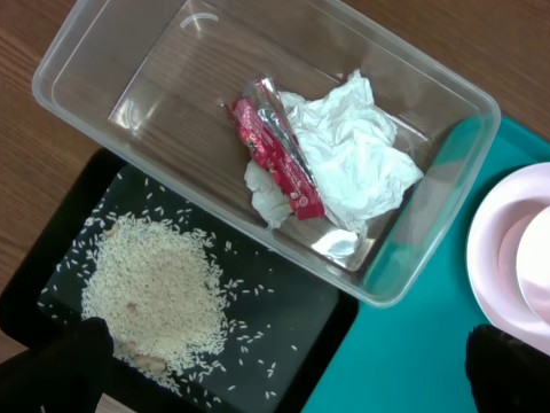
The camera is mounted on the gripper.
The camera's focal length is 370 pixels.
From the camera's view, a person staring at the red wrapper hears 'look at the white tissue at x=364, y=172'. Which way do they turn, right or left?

right

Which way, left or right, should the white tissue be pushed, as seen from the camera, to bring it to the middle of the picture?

left

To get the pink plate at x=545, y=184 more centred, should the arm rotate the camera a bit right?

yes

